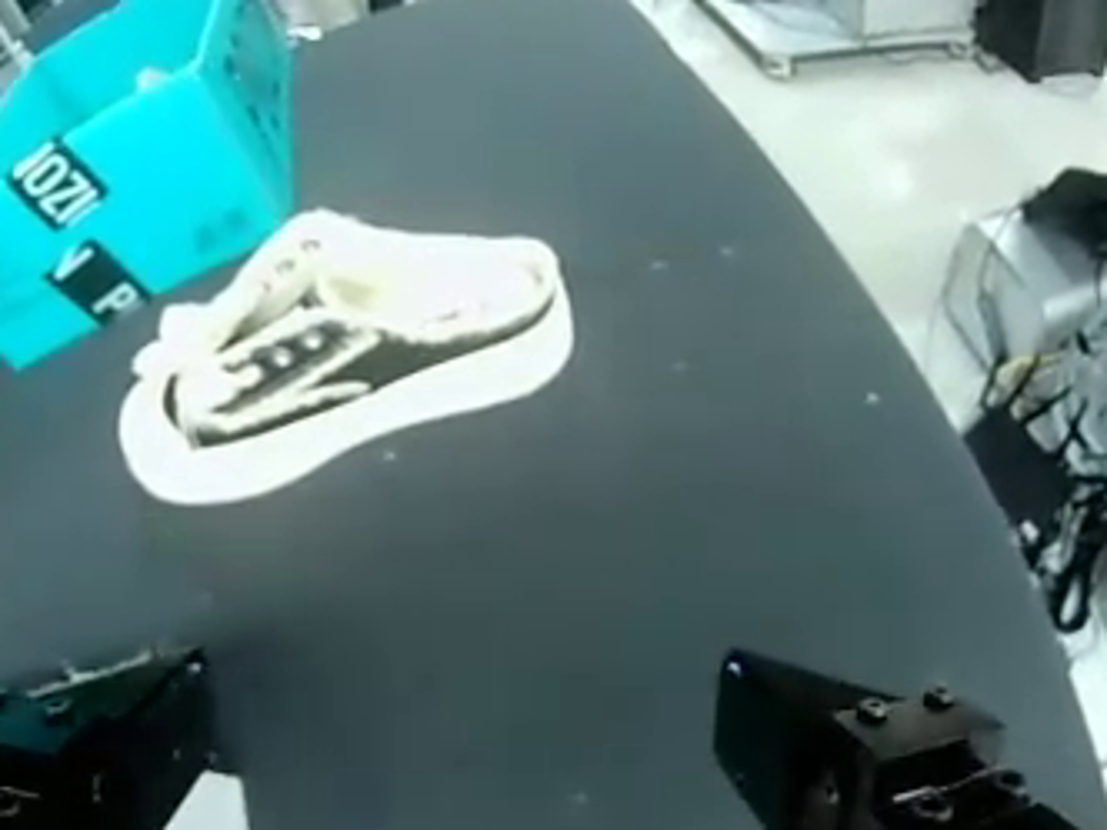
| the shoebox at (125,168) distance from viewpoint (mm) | 427 |
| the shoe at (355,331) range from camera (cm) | 31 |
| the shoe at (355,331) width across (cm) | 12 |
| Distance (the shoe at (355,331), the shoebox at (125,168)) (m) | 0.26 |
